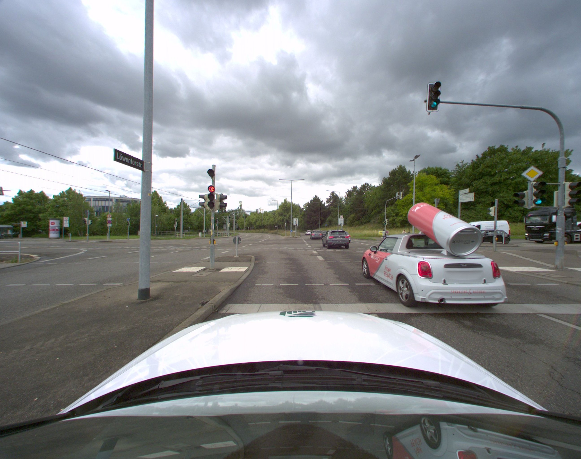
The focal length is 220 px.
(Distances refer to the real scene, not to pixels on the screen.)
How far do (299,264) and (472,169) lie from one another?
179 ft

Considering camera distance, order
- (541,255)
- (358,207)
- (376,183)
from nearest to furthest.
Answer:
(541,255) → (376,183) → (358,207)

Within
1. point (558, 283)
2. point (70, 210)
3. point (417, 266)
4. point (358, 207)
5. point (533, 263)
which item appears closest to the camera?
point (417, 266)

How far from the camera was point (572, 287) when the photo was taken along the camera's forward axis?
549 centimetres

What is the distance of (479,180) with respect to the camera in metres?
45.1

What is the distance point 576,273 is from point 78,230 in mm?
66277

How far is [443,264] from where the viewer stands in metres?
3.64

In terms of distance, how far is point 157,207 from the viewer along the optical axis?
59.9m

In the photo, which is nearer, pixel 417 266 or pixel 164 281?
pixel 417 266

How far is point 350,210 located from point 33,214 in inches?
3371

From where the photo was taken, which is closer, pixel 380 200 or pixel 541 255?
pixel 541 255

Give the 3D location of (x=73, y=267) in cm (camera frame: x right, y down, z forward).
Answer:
(-947, 165, 933)

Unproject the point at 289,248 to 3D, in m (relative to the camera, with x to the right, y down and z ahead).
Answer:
(-0.39, 1.64, 17.66)

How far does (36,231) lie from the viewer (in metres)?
54.3

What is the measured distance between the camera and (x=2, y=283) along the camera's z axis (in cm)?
646

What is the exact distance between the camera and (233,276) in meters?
7.01

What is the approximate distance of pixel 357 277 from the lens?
22.4 ft

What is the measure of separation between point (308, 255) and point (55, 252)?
18.3 meters

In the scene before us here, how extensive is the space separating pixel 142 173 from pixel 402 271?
5.52 meters

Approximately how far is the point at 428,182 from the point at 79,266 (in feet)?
178

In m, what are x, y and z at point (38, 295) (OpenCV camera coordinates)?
(-6.08, 1.58, 5.17)

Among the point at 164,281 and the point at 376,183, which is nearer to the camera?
the point at 164,281

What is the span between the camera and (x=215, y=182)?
817cm
